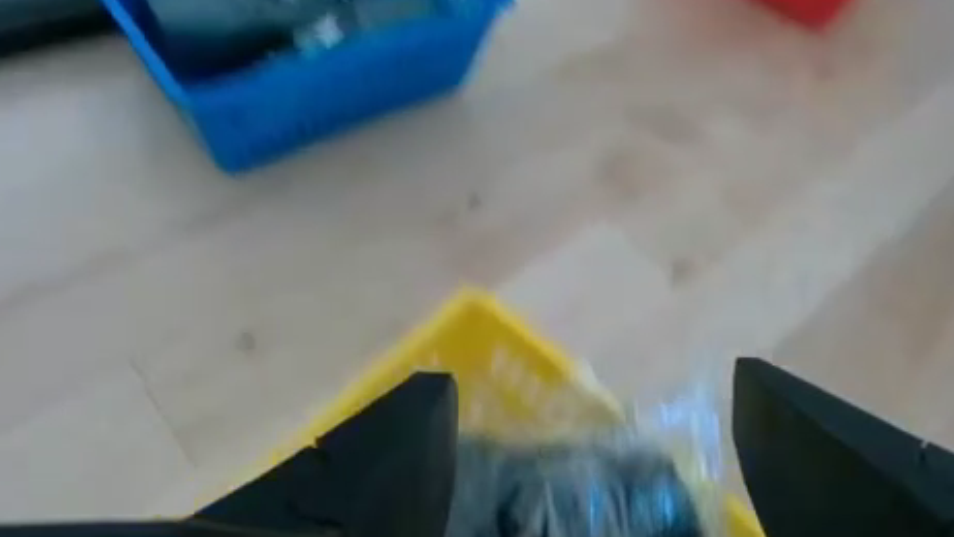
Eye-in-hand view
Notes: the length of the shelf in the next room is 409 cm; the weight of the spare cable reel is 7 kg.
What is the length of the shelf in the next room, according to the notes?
409 cm
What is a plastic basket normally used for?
It is used for holding, sorting or carrying small items.
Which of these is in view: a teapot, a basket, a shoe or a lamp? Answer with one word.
Basket
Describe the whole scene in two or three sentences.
A blurry view looks down on a pale wooden surface with a yellow basket at the bottom and a blue basket at the upper left, both with things inside. Part of something red shows at the top right. Two dark gripper fingers reach in from the bottom, over the yellow basket, which has something shiny and dark in it.
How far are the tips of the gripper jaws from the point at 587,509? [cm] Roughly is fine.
8
